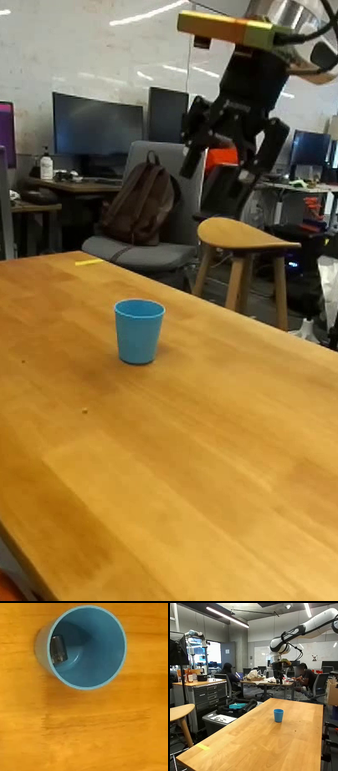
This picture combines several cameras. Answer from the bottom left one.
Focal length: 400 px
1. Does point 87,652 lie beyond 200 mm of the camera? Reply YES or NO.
YES
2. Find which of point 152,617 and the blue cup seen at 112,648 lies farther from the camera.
point 152,617
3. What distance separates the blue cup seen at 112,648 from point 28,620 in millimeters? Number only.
97
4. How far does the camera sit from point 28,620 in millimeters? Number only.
424
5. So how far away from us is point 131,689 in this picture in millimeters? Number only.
477
